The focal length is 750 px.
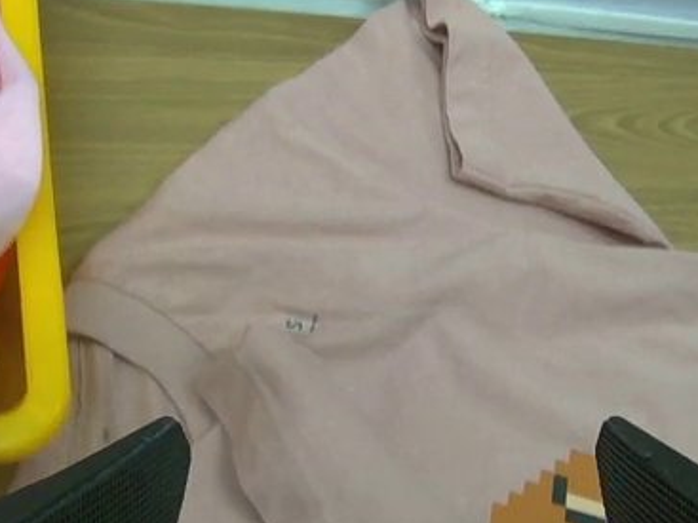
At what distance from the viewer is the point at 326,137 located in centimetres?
36.5

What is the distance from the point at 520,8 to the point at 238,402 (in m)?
0.300

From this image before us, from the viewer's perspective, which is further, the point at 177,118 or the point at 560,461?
the point at 177,118

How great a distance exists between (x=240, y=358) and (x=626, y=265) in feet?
0.653

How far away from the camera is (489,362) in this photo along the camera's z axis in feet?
1.104

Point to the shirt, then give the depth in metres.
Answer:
(432, 350), 0.332 metres

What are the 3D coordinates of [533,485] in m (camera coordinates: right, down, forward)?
(0.081, 0.099, 0.315)

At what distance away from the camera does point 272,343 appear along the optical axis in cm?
31.5

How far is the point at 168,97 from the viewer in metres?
0.362

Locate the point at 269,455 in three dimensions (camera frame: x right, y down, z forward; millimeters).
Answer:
(-32, 77, 293)

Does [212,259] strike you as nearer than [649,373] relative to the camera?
Yes

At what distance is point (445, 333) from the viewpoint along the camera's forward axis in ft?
1.108

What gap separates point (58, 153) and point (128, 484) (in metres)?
0.246

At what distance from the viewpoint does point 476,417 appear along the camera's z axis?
12.73 inches

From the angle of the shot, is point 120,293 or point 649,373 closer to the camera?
point 120,293

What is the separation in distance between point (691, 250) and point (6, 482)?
1.143ft

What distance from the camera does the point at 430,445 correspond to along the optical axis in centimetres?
31.3

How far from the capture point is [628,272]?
0.369 meters
